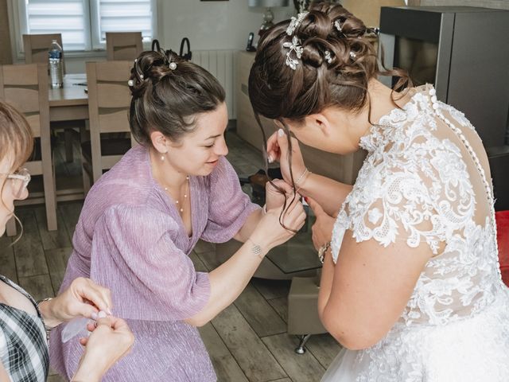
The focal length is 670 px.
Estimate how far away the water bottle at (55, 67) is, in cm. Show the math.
Edges: (54, 39), (57, 88)
Physical size ~ 32.9 cm
Size in pixels = sqrt((57 - 54)**2 + (88 - 39)**2) = 49 px
Depth = focal length * physical size / size in pixels = 670 * 32.9 / 49 = 449.9 cm
